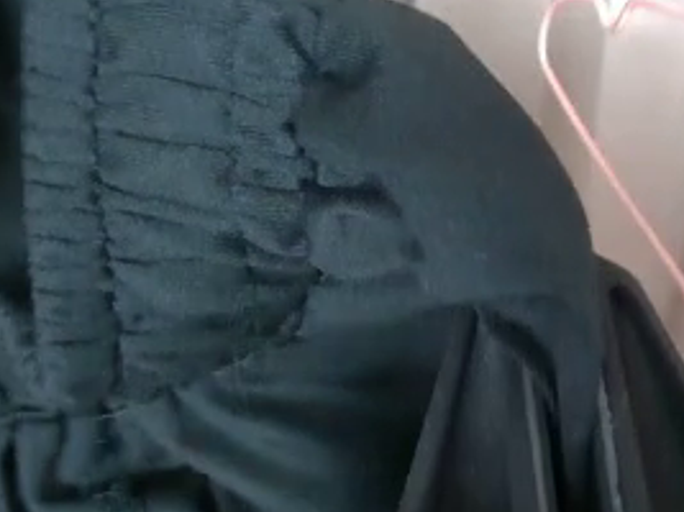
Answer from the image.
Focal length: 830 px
Tell me the distance from the camera to the spot at pixel (552, 57). Use a full sentence.
Answer:
The range from the camera to the spot at pixel (552, 57) is 82.2 centimetres.
Estimate the distance between the camera and the spot at pixel (511, 19). Use a full sentence.
Answer:
From where the picture was taken, the spot at pixel (511, 19) is about 81.2 centimetres away.
I need to know if the spot at pixel (613, 19) is closer than 49 centimetres to the camera.
Answer:
no
How far is the spot at pixel (675, 185) from where the picture was taken? Use a full sentence.
Answer:
From where the picture was taken, the spot at pixel (675, 185) is about 82.7 centimetres away.
For this image, determine the depth of the spot at pixel (541, 34). Use a full sentence.
Answer:
From the viewpoint of this photo, the spot at pixel (541, 34) is 79.6 centimetres away.
Between the spot at pixel (511, 19) and the spot at pixel (680, 195), how far is it? Use a full sentence.
Answer:
From the spot at pixel (680, 195) to the spot at pixel (511, 19) it is 25.5 centimetres.
